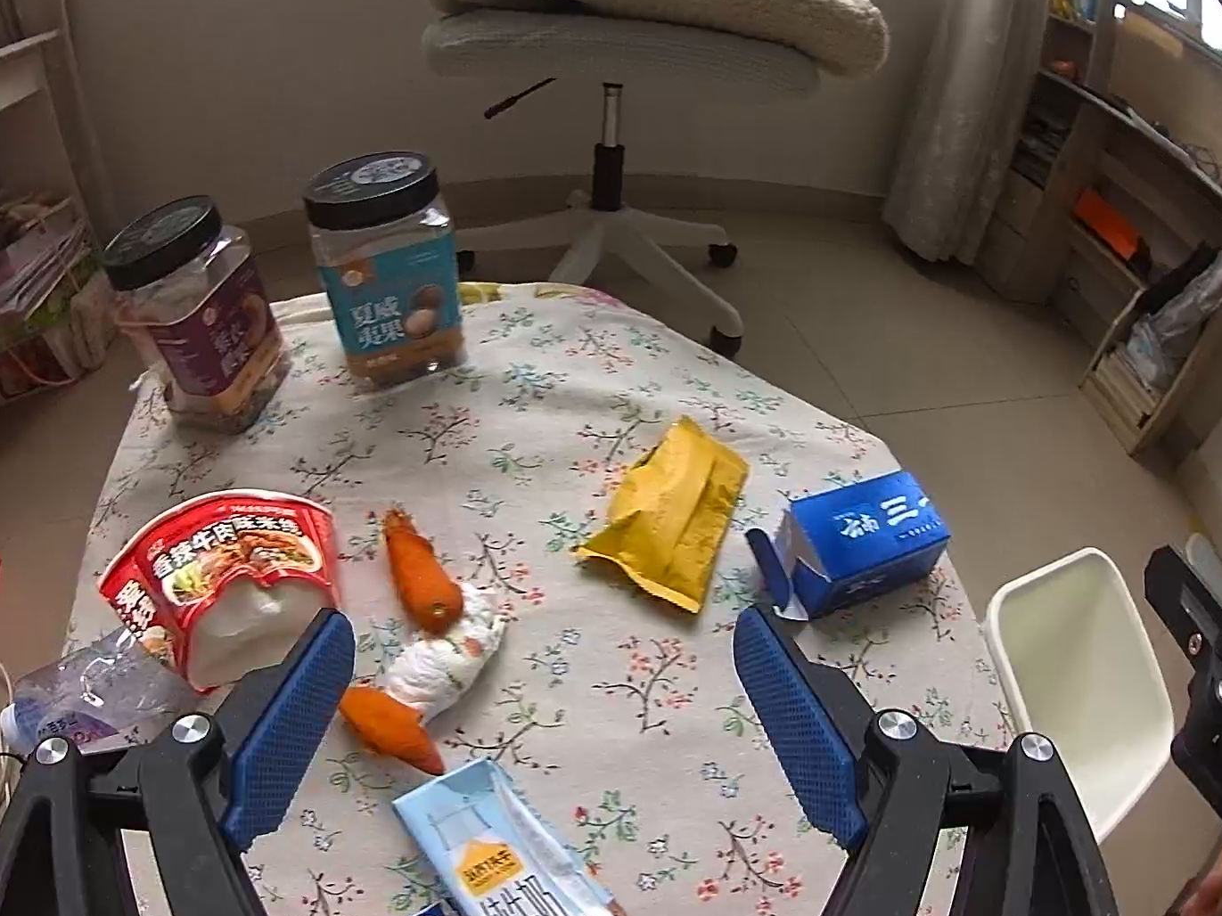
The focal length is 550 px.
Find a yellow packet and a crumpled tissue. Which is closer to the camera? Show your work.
Yellow packet: pixel (672, 527), depth ≈ 30.9 cm
Crumpled tissue: pixel (449, 661), depth ≈ 25.1 cm
Depths: 25.1 < 30.9
Closer: crumpled tissue
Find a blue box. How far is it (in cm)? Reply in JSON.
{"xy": [868, 541], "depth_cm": 27.5}
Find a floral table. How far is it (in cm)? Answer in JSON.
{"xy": [645, 380], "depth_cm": 41.8}
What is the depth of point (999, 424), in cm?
78.3
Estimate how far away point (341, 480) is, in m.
0.353
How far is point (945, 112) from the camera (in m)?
0.832
